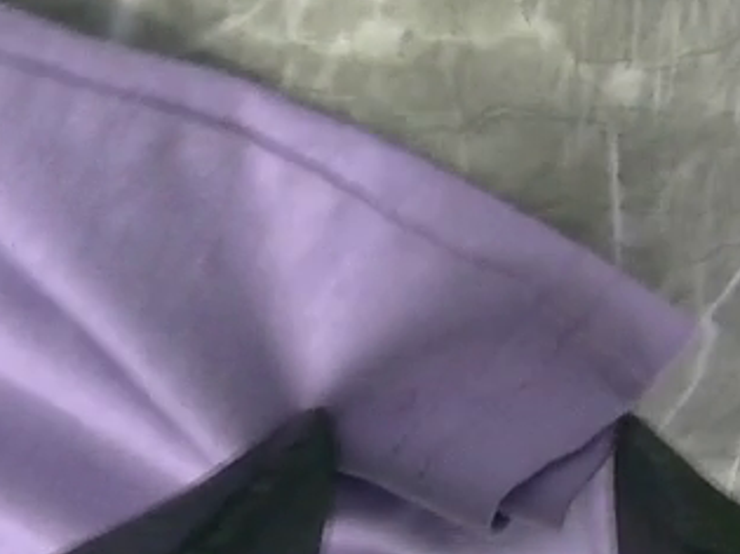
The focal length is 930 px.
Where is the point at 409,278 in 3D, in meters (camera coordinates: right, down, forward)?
(0.006, 0.000, 0.136)

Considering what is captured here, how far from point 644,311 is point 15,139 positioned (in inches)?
3.58

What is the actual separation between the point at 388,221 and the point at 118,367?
0.048 meters

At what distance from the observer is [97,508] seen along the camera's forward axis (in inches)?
6.29

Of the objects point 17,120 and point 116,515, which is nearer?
point 17,120

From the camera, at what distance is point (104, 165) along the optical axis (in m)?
0.130

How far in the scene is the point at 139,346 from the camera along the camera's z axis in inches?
5.58

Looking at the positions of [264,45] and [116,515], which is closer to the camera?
[264,45]

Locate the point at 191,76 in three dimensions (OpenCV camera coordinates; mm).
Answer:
(-23, -26, 126)

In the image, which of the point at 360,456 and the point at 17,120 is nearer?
the point at 17,120

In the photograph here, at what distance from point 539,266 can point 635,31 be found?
36 millimetres

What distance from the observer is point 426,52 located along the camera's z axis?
0.122 m

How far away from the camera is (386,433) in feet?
0.487

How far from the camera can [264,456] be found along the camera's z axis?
0.404 ft

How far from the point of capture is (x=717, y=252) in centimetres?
13.2

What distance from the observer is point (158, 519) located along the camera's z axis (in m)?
0.101

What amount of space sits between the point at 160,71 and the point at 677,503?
0.084 meters

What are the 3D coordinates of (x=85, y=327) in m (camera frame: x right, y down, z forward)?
(-0.041, 0.008, 0.143)

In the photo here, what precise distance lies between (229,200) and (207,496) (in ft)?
0.142

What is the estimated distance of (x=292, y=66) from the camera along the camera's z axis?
0.125m

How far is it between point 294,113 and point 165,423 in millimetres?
55
